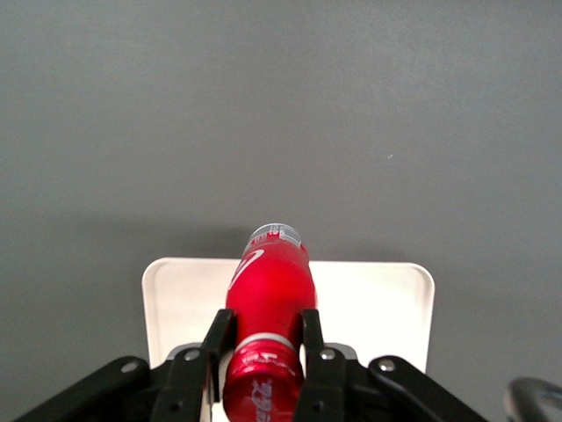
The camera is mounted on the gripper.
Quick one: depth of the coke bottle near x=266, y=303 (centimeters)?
Somewhere near 14.8 cm.
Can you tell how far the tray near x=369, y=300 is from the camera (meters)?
It's 0.450 m away.
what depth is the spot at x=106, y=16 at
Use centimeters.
Somewhere near 38.5 cm.
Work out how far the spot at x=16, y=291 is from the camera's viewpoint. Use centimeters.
I'd estimate 45.6 cm.
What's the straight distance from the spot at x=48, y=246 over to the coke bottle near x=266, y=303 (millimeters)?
My estimate is 424 mm.
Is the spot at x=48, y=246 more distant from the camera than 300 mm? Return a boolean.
True
